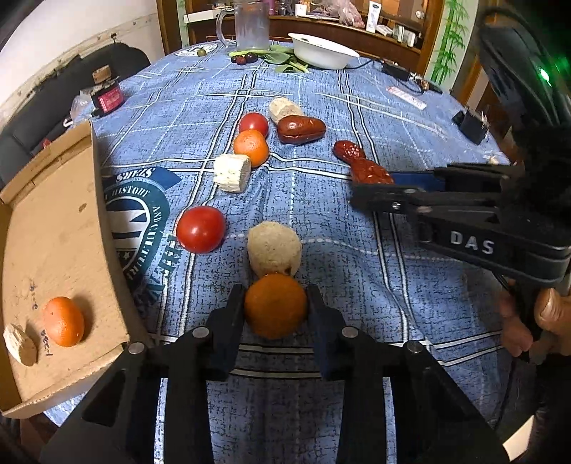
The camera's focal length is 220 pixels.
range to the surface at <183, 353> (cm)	6.5
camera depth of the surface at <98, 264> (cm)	12.5
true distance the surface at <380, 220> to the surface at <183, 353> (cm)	15.9
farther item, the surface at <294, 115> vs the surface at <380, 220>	surface at <294, 115>
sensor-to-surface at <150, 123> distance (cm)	22.8
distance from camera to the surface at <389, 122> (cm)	24.9
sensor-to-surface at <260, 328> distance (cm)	10.1
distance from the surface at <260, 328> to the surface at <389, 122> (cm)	30.1
